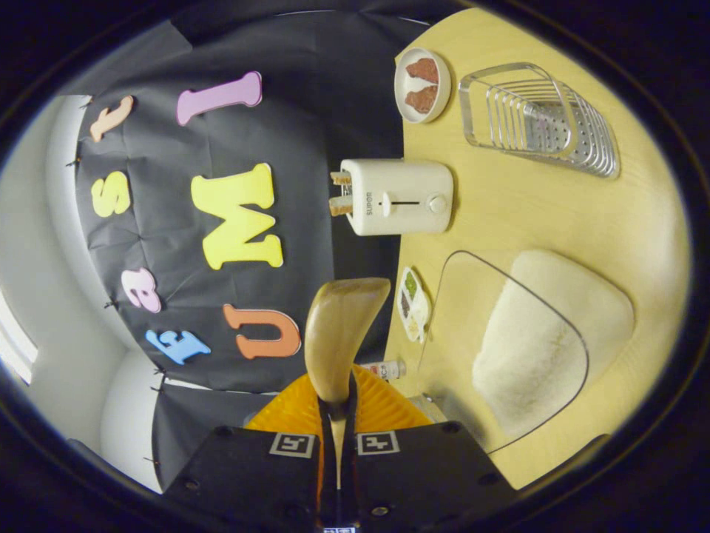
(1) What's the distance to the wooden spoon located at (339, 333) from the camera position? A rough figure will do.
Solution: 0.09 m.
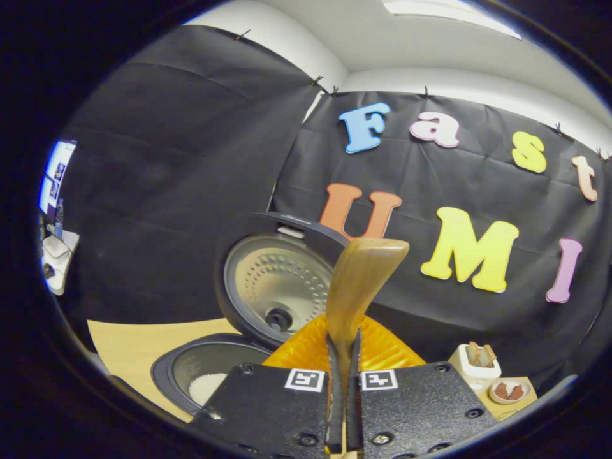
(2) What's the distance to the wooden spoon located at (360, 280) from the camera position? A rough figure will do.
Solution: 0.09 m.
